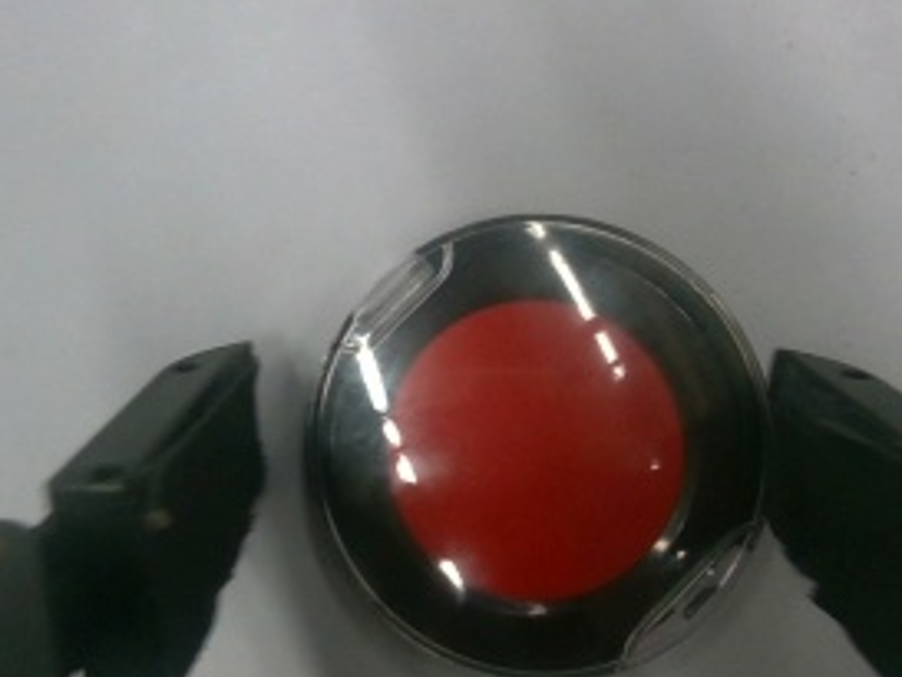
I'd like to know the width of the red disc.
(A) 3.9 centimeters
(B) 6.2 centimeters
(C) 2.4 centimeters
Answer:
A
